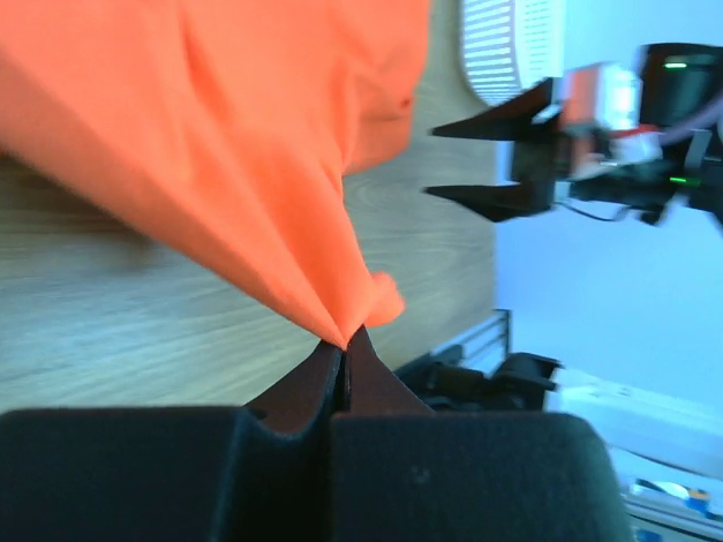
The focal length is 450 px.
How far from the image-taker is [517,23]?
0.527 metres

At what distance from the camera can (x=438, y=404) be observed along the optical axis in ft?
1.698

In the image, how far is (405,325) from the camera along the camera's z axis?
1.673 feet

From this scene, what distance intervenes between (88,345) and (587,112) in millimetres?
316

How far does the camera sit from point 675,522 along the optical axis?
667 millimetres

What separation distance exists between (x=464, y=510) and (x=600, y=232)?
0.766 metres

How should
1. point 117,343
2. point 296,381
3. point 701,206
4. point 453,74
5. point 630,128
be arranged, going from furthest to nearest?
point 453,74
point 701,206
point 630,128
point 117,343
point 296,381

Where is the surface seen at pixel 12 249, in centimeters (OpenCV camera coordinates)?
(-15.5, -0.9, 20.0)

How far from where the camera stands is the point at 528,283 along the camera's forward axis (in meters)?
0.773

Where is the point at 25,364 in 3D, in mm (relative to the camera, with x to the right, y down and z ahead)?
(-155, 43, 207)

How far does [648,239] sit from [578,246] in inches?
3.84

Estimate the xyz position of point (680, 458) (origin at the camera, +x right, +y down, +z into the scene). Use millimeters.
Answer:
(287, 168, 395)

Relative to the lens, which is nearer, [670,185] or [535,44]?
[670,185]

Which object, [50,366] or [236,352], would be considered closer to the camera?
[50,366]

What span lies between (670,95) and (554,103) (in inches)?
3.56

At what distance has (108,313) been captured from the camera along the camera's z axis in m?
0.237

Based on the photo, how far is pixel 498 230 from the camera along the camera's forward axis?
771 millimetres

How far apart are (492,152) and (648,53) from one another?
385 mm

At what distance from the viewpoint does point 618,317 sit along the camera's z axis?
2.316 ft

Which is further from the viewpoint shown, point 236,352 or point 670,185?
point 670,185

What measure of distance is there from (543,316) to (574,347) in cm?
7.1

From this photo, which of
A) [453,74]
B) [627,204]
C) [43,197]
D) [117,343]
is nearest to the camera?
[43,197]

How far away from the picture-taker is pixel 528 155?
0.376 metres
